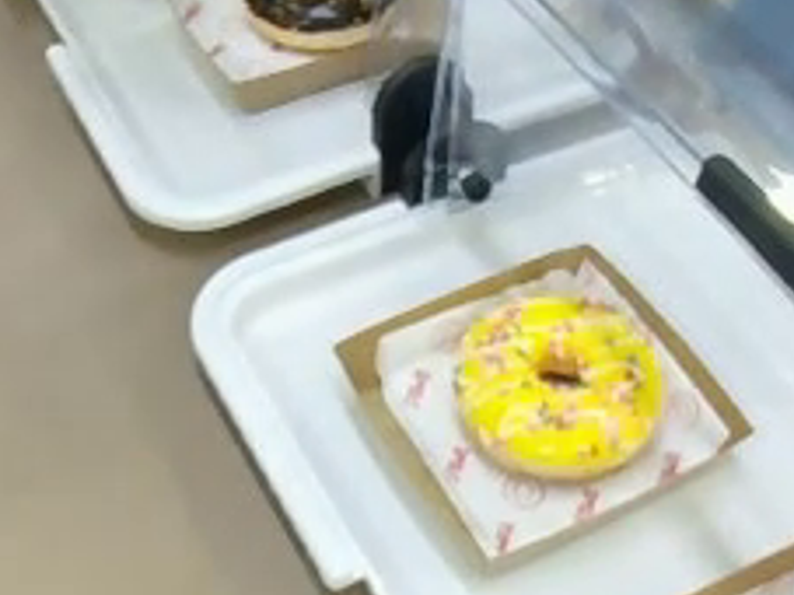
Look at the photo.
### gripper aperture needed for the yellow donut (cm)?
9.0

